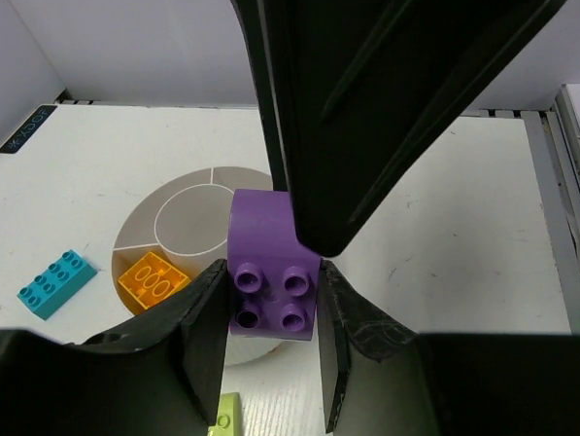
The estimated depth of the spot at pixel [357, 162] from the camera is 0.10 m.
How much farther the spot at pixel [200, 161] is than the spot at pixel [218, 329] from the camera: 0.36 m.
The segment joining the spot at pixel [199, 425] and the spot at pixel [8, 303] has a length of 0.39 m.
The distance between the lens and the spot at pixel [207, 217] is 0.28 m.
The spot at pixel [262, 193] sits 0.14 m from the camera.
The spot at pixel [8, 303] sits 0.38 m from the camera.
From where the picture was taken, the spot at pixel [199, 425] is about 0.09 m away.
